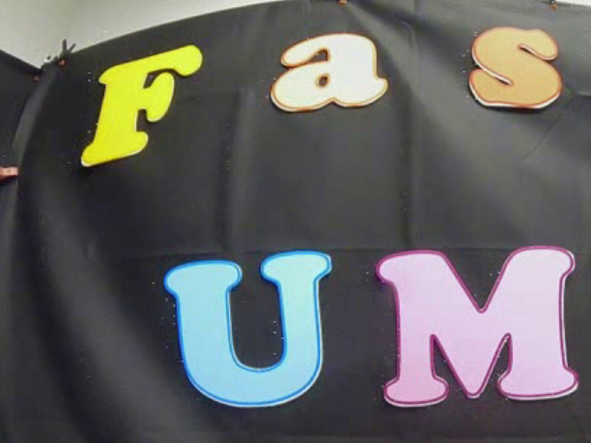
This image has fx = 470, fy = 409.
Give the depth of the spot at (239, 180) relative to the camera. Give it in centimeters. About 94.0 centimeters.
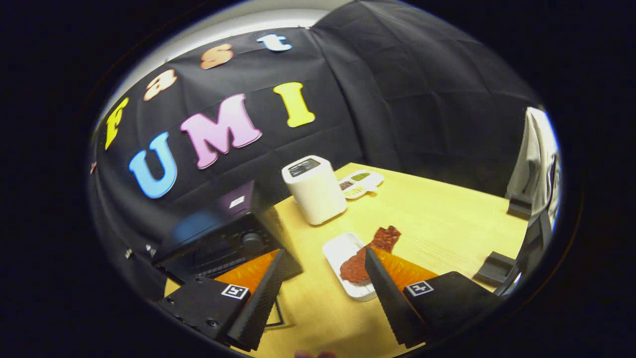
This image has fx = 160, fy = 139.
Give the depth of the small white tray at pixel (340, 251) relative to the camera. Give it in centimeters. About 27.7 centimeters.
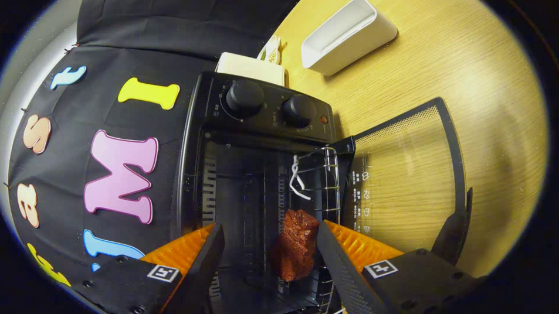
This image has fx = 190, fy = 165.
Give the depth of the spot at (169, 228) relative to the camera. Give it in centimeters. About 55.1 centimeters.
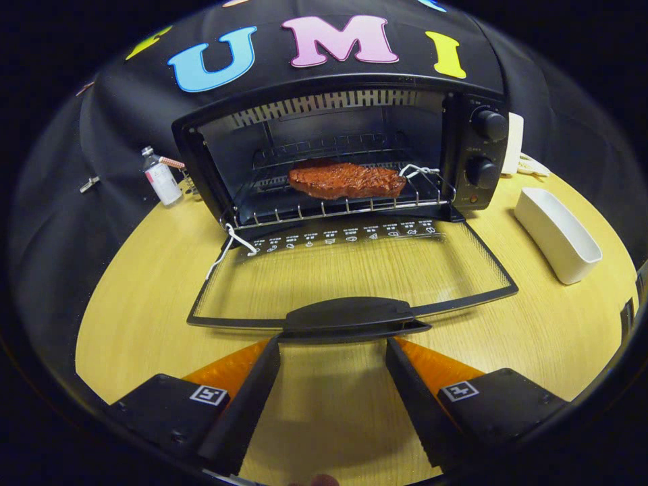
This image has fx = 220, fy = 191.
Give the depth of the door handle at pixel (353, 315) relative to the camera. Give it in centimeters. About 14.4 centimeters.
